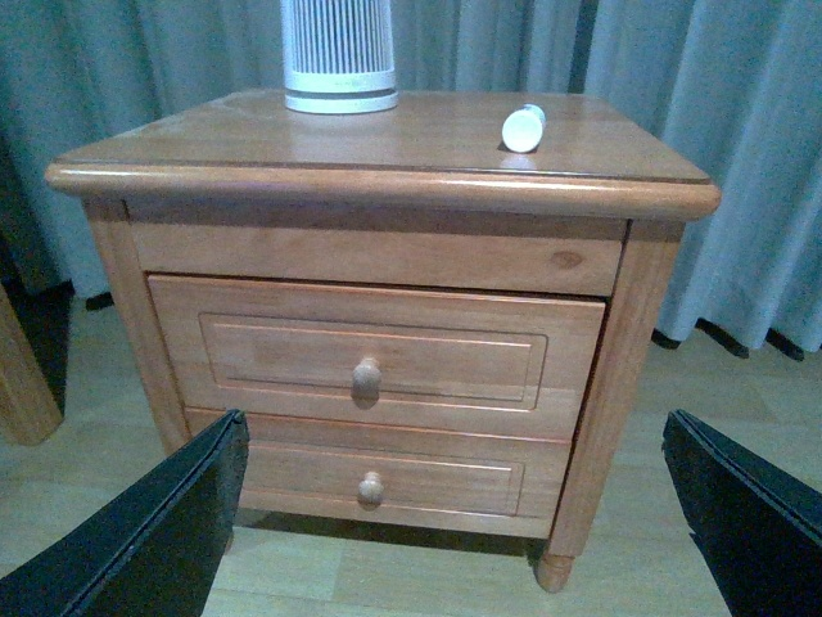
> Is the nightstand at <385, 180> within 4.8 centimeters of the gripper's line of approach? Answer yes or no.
Yes.
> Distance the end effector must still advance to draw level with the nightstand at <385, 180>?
26.9 centimeters.
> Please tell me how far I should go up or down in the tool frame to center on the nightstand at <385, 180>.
2.5 centimeters down.
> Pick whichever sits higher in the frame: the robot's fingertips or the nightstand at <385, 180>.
The nightstand at <385, 180>.
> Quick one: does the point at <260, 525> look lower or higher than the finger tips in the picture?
Lower.
